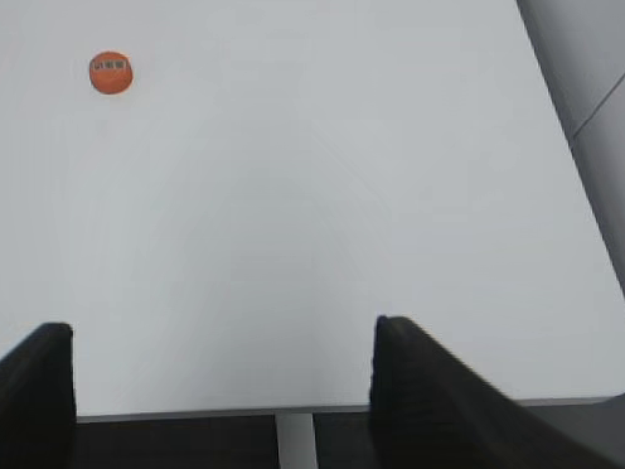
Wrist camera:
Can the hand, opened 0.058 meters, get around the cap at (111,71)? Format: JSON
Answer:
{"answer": true}
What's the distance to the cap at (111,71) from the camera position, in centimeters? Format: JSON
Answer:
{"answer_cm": 43.6}
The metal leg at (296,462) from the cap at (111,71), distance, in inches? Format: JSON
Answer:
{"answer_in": 29.1}
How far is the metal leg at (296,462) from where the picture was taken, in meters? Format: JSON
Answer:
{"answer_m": 0.975}
